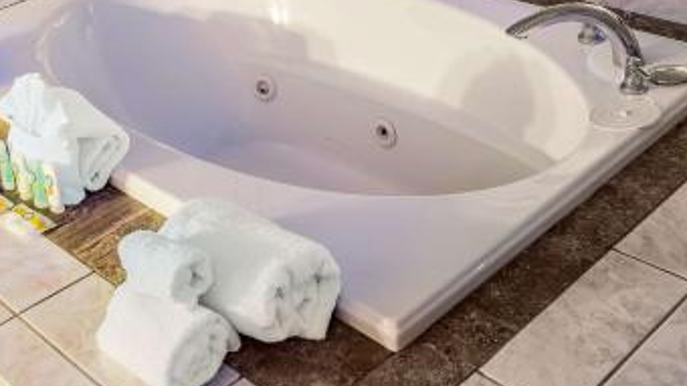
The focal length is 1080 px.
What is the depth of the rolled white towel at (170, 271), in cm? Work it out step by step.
Opposite edges: (116, 253), (212, 278)
Actual size ≈ 12.3 cm
Size in the image = √((212 - 116)² + (278 - 253)²) = 99 px
Depth = focal length · actual size / size in the image = 1080 · 12.3 / 99 = 134.2 cm
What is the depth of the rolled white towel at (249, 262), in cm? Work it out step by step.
Opposite edges: (159, 229), (335, 309)
Actual size ≈ 24.3 cm
Size in the image = √((335 - 159)² + (309 - 229)²) = 193 px
Depth = focal length · actual size / size in the image = 1080 · 24.3 / 193 = 136.0 cm
